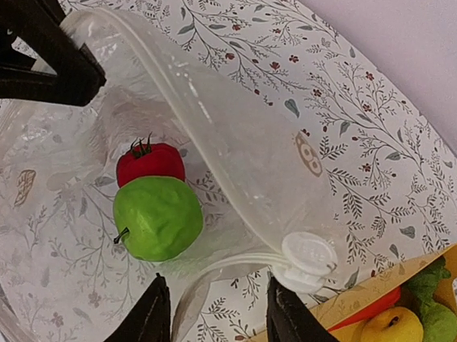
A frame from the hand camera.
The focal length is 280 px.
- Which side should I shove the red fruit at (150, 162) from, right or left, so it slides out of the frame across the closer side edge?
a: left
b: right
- b
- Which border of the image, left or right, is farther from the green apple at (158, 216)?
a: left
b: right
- b
